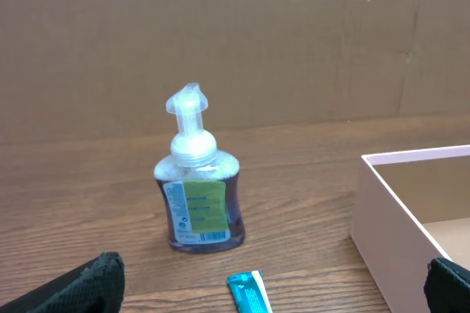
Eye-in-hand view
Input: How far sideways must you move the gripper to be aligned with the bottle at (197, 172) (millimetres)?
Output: For the bottle at (197, 172): 73 millimetres to the left.
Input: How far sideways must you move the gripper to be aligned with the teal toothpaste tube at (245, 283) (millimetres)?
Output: For the teal toothpaste tube at (245, 283): 29 millimetres to the left.
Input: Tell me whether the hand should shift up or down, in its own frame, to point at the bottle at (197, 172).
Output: In the gripper frame, pointing straight at the bottle at (197, 172) requires the gripper to move down.
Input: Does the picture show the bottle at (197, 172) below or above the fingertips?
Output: The bottle at (197, 172) appears above the fingertips in the picture.
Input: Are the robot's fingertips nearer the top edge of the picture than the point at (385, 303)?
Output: Yes.
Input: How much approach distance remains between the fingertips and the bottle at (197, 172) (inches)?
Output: About 6.9 inches.
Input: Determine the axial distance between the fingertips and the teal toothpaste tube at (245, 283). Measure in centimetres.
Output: 13.6 centimetres more.
